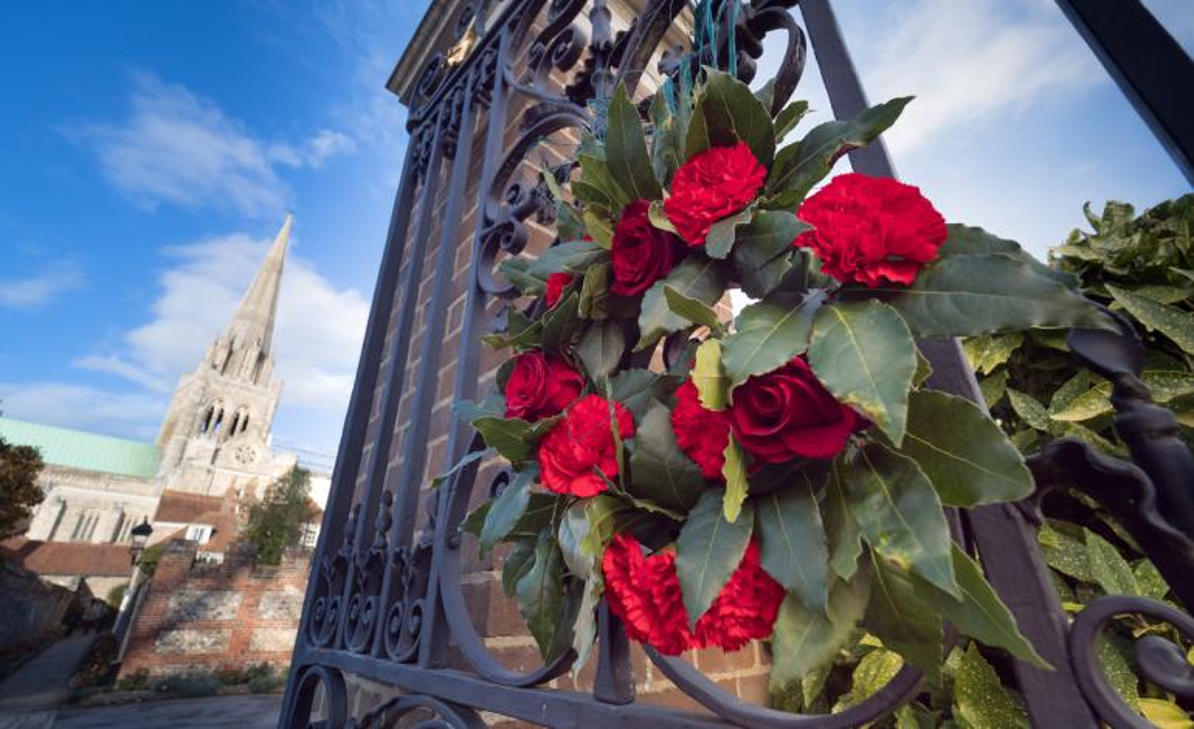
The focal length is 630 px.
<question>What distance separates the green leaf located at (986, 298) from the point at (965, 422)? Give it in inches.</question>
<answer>2.3 in</answer>
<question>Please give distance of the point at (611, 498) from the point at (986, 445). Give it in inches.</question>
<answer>6.9 in</answer>
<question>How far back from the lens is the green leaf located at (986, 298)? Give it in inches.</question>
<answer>11.5 in</answer>
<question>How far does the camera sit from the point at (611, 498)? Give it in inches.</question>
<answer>12.4 in</answer>
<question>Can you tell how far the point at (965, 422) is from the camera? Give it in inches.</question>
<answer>11.4 in</answer>
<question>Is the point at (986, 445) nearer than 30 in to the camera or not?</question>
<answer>yes</answer>
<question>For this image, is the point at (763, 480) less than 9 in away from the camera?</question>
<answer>no</answer>
